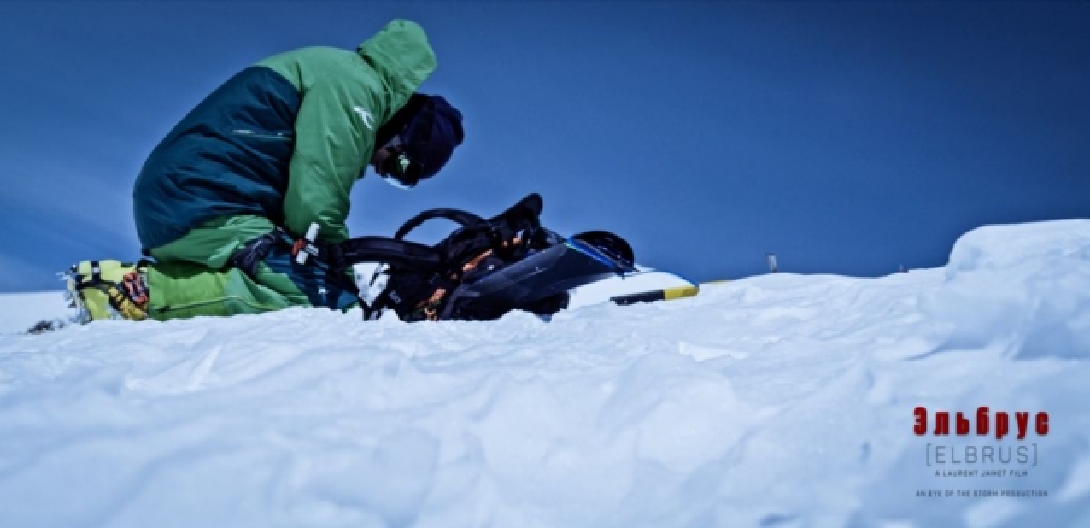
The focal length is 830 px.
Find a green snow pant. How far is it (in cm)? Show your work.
Position in the image: (229, 286)
Edges: (147, 270), (354, 296)
Apparent size = √((354 − 147)² + (296 − 270)²) = 209 px
Real size ≈ 43.1 cm
Depth = focal length × real size / apparent size = 830 × 43.1 / 209 = 171.2 cm
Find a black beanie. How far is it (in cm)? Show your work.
Position in the image: (431, 132)
Edges: (431, 96), (431, 176)
Apparent size = 176 − 96 = 80 px
Real size ≈ 20.5 cm
Depth = focal length × real size / apparent size = 830 × 20.5 / 80 = 212.7 cm
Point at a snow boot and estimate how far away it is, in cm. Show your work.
Position in the image: (108, 289)
Edges: (69, 286), (147, 294)
Apparent size = √((147 − 69)² + (294 − 286)²) = 78 px
Real size ≈ 16.5 cm
Depth = focal length × real size / apparent size = 830 × 16.5 / 78 = 175.6 cm
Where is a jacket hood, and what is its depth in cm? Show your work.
Position in the image: (400, 58)
Edges: (392, 21), (407, 99)
Apparent size = √((407 − 392)² + (99 − 21)²) = 79 px
Real size ≈ 18.9 cm
Depth = focal length × real size / apparent size = 830 × 18.9 / 79 = 198.6 cm
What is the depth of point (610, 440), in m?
0.786
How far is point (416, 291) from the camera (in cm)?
173.9
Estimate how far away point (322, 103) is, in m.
1.785
